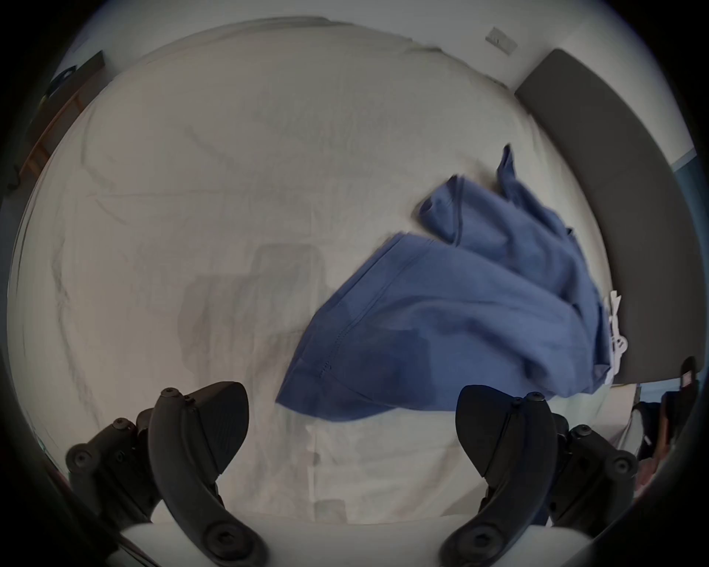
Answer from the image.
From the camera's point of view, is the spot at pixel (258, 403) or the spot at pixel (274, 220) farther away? The spot at pixel (274, 220)
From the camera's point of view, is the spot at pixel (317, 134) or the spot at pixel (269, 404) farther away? The spot at pixel (317, 134)
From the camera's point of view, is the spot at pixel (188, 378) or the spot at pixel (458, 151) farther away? The spot at pixel (458, 151)
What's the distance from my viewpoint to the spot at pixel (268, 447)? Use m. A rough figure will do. 0.11 meters
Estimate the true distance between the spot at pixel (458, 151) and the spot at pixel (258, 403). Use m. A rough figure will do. 0.35 meters
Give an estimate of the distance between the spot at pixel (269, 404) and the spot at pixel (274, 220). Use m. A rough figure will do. 0.13 meters
